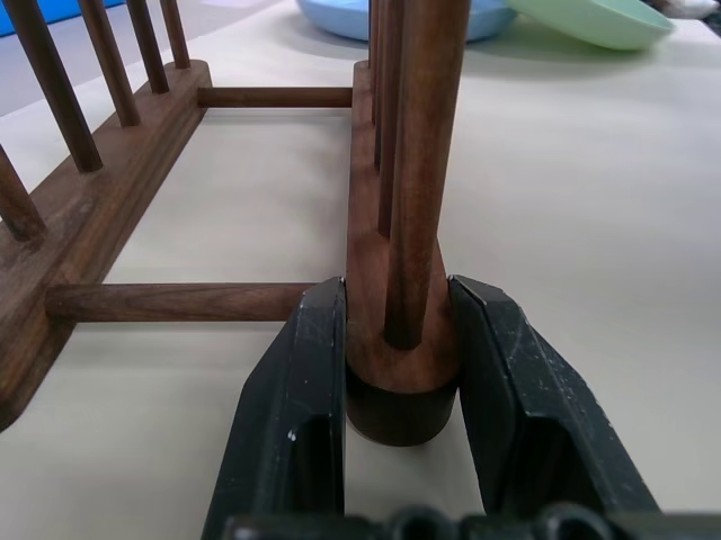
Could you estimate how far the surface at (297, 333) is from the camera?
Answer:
Roughly 72 mm from the viewpoint.
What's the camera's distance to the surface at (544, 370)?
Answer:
Somewhere near 65 mm.
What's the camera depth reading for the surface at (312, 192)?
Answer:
185 mm.
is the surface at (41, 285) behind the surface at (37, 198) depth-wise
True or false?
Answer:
False.
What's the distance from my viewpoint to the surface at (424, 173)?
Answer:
Its depth is about 65 mm.
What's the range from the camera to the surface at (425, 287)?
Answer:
The depth is 78 mm.
